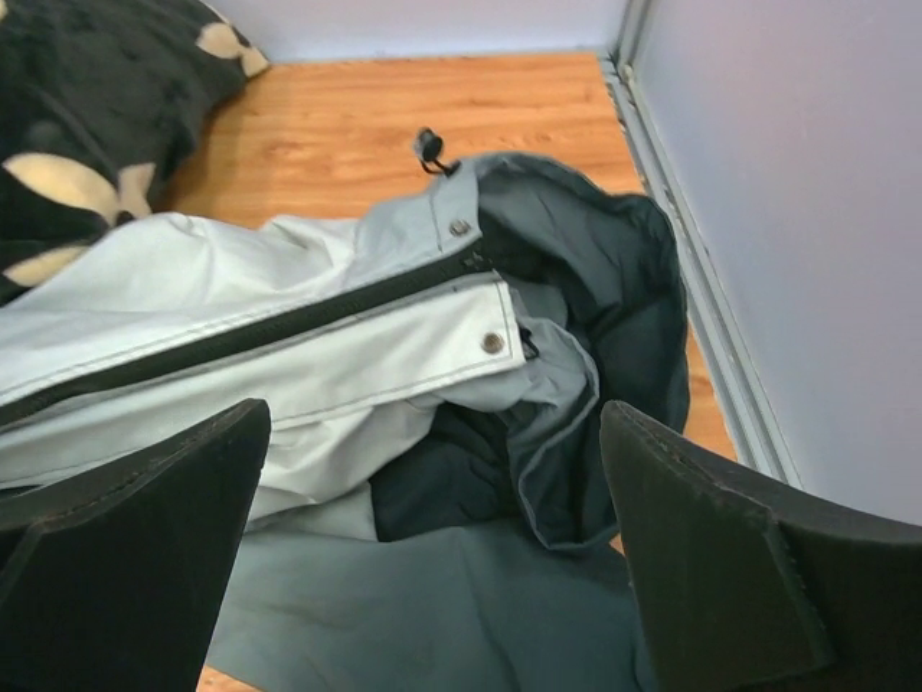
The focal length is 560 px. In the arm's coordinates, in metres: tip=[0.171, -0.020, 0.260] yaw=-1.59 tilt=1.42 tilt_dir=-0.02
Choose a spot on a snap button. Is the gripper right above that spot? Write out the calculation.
Snap button: at (494, 342)
Going straight down, the gripper lands at: (436, 554)
Error right in the picture ≈ 0.029 m
Error up in the picture ≈ 0.096 m
Picture right, in the arm's axes = (cos(yaw), sin(yaw)) = (cos(-1.59), sin(-1.59)) = (-0.019, -1.000)
Picture up, in the arm's axes = (-sin(yaw), cos(yaw)) = (1.000, -0.019)
Move = error right × picture right + error up × picture up = 0.029 × (-0.019, -1.000) + 0.096 × (1.000, -0.019) = (0.095, -0.031) m
Target = tip + move = (0.171, -0.020) + (0.095, -0.031) = (0.266, -0.051) m
Length of the move = √(0.095² + (-0.031)²) = 0.100 m
Lined up (within 0.02 m)? 0.100 ≥ 0.02, so no
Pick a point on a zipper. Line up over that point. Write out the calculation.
Zipper: at (466, 263)
Going straight down, the gripper lands at: (436, 554)
Error right in the picture ≈ 0.014 m
Error up in the picture ≈ 0.130 m
Picture right, in the arm's axes = (cos(yaw), sin(yaw)) = (cos(-1.59), sin(-1.59)) = (-0.019, -1.000)
Picture up, in the arm's axes = (-sin(yaw), cos(yaw)) = (1.000, -0.019)
Move = error right × picture right + error up × picture up = 0.014 × (-0.019, -1.000) + 0.130 × (1.000, -0.019) = (0.130, -0.016) m
Target = tip + move = (0.171, -0.020) + (0.130, -0.016) = (0.301, -0.036) m
Length of the move = √(0.130² + (-0.016)²) = 0.131 m
Already lined up (within 0.02 m)? 0.131 ≥ 0.02, so no
